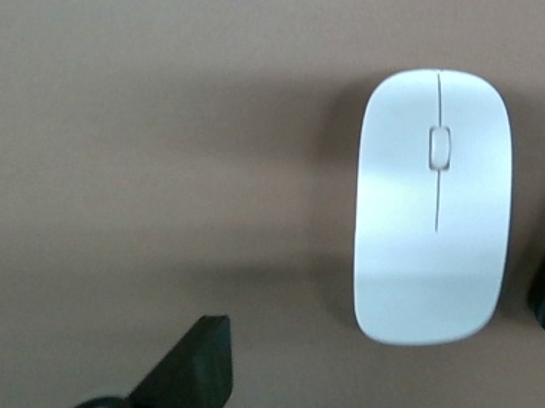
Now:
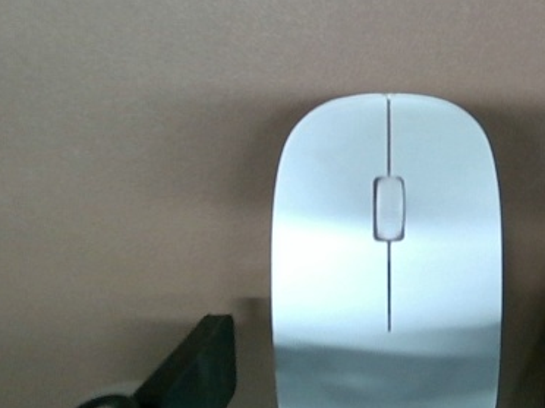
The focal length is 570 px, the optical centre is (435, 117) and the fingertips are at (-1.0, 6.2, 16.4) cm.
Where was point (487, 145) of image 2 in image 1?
[503, 107]
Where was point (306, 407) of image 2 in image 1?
[376, 281]
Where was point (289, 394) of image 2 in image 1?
[364, 272]
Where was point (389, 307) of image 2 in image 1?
[437, 214]
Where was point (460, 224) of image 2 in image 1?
[486, 160]
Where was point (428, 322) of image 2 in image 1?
[463, 225]
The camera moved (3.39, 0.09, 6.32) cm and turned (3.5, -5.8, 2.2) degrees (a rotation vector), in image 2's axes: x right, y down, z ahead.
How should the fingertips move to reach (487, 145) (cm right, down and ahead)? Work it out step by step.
Same point in image 1: (503, 107)
Lens distortion: small
Corrected for the turn = (503, 107) rotated by (-3.5, 5.8, -2.2) degrees = (563, 138)
Parallax in x = 563 - 487 = 76 px
Pixels from centre = 563 - 435 = 128 px
Depth = (focal length * move right - pixels from centre * move ahead) / parallax = (570 * 3.39 - 128 * 6.32) / 76 = (1932.3 - 808.96) / 76 = 1123.34 / 76 = 14.8 cm
Right of the camera = (x - centre x) * depth / focal length = (487 - 435) * 14.8 / 570 = 1.4 cm
Down from the camera = (y - centre y) * depth / focal length = (145 - 117) * 14.8 / 570 = 0.7 cm
From the fingertips = (right, down, depth) - fingertips = (1.4, 0.7, 14.8) - (-1.0, 6.2, 16.4) = (2.4, -5.5, -1.6) cm
Between the fingers? no
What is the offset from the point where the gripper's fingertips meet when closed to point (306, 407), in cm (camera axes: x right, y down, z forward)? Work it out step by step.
Same point in image 1: (376, 281)
Lens distortion: small
Corrected for the turn = (376, 281) rotated by (-3.5, 5.8, -2.2) degrees = (440, 320)
Parallax in x = 440 - 306 = 134 px
Pixels from centre = 440 - 435 = 5 px
Depth = (focal length * move right - pixels from centre * move ahead) / parallax = (570 * 3.39 - 5 * 6.32) / 134 = (1932.3 - 31.6) / 134 = 1900.7 / 134 = 14.2 cm
Right of the camera = (x - centre x) * depth / focal length = (306 - 435) * 14.2 / 570 = -3.2 cm
Down from the camera = (y - centre y) * depth / focal length = (407 - 117) * 14.2 / 570 = 7.2 cm
From the fingertips = (right, down, depth) - fingertips = (-3.2, 7.2, 14.2) - (-1.0, 6.2, 16.4) = (-2.2, 1.0, -2.2) cm
Between the fingers? maybe
